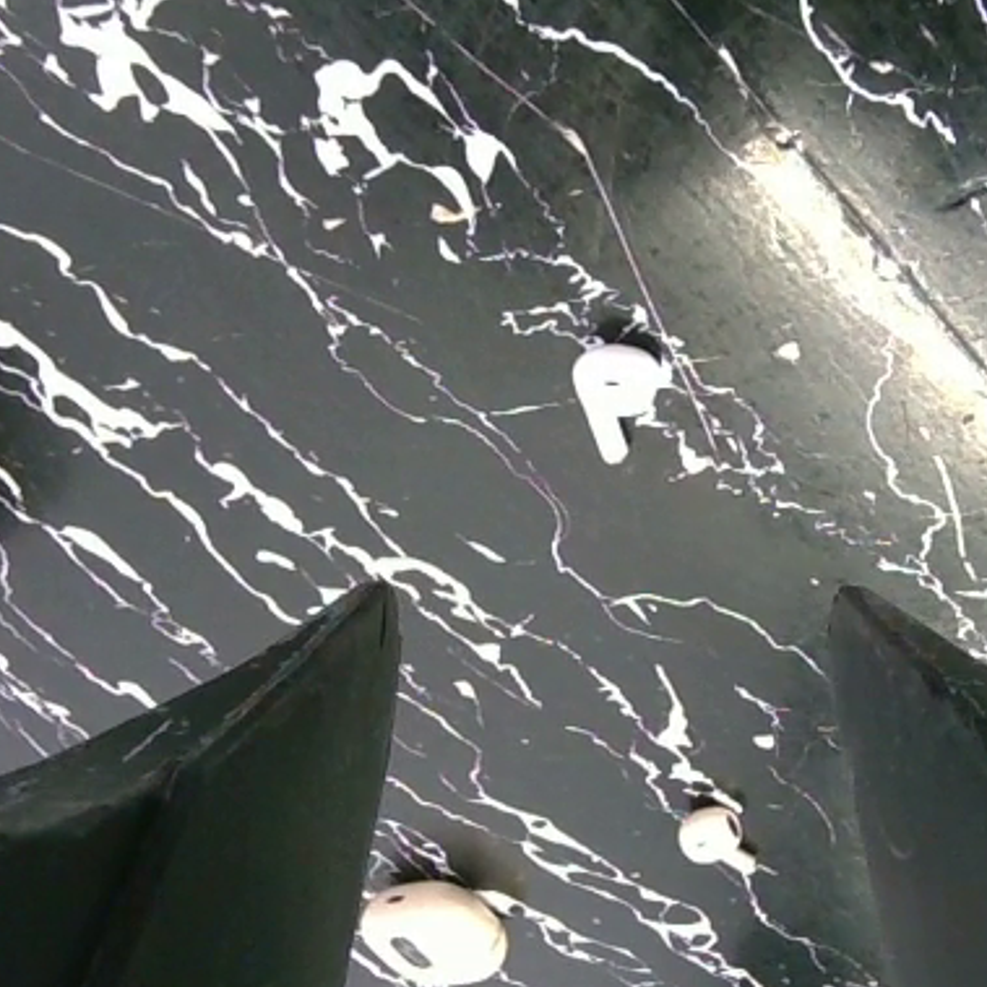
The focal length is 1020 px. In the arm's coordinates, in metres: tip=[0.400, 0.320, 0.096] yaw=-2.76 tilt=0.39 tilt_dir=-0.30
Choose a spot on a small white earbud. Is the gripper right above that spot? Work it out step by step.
Small white earbud: pixel (709, 834)
Where the gripper would land: (732, 342)
Offset right in the image ≈ 0.003 m
Offset up in the image ≈ -0.164 m
Image right, in the arm's axes = (cos(yaw), sin(yaw)) = (cos(-2.76), sin(-2.76)) = (-0.928, -0.372)
Image up, in the arm's axes = (-sin(yaw), cos(yaw)) = (0.372, -0.928)
Move = offset right * image right + offset up * image up = 0.003 * (-0.928, -0.372) + (-0.164) * (0.372, -0.928) = (-0.064, 0.151) m
New position = tip + move = (0.400, 0.320) + (-0.064, 0.151) = (0.336, 0.471) m
Distance to move = sqrt((-0.064)^2 + 0.151^2) = 0.164 m
Lined up (within 0.02 m)? 0.164 >= 0.02, so no
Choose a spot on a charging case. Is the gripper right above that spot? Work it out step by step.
Charging case: pixel (433, 931)
Where the gripper would land: (732, 342)
Offset right in the image ≈ -0.093 m
Offset up in the image ≈ -0.245 m
Image right, in the arm's axes = (cos(yaw), sin(yaw)) = (cos(-2.76), sin(-2.76)) = (-0.928, -0.372)
Image up, in the arm's axes = (-sin(yaw), cos(yaw)) = (0.372, -0.928)
Move = offset right * image right + offset up * image up = -0.093 * (-0.928, -0.372) + (-0.245) * (0.372, -0.928) = (-0.005, 0.262) m
New position = tip + move = (0.400, 0.320) + (-0.005, 0.262) = (0.395, 0.582) m
Distance to move = sqrt((-0.005)^2 + 0.262^2) = 0.262 m
Lined up (within 0.02 m)? 0.262 >= 0.02, so no
